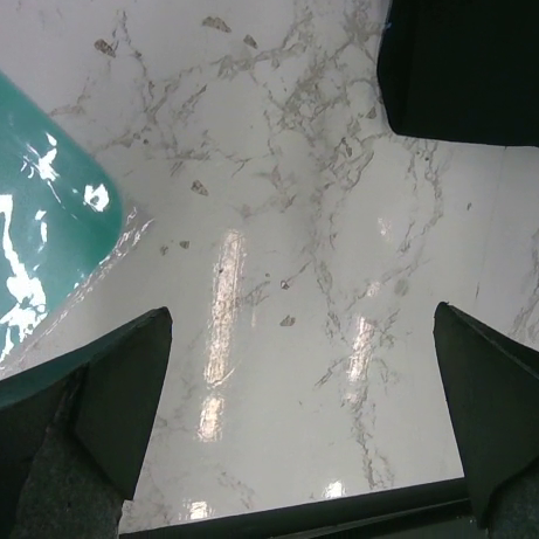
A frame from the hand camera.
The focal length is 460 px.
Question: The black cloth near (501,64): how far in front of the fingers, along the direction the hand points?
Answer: Close to 21.1 centimetres.

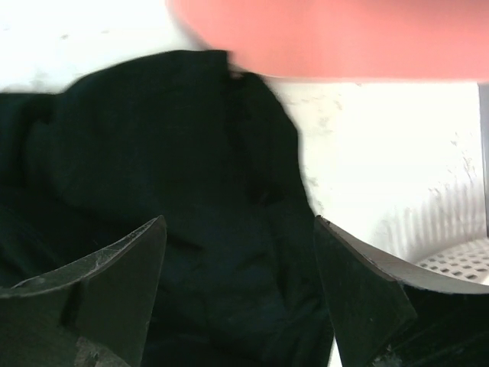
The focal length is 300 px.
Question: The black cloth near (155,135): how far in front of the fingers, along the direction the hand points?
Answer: Close to 6.9 centimetres.

